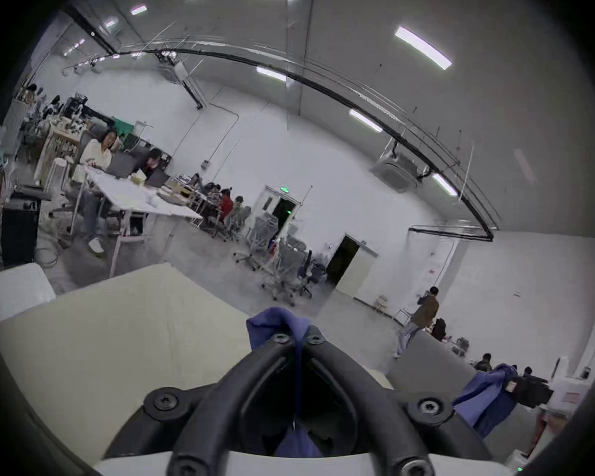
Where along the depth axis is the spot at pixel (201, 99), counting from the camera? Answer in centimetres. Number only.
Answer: 590.9
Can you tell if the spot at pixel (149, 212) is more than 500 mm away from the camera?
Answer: yes
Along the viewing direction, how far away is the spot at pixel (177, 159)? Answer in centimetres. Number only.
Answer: 645.2
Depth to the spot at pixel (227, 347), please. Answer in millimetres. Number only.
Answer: 803
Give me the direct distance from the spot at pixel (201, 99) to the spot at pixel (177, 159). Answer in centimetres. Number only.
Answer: 280.8
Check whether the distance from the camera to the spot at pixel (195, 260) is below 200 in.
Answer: yes
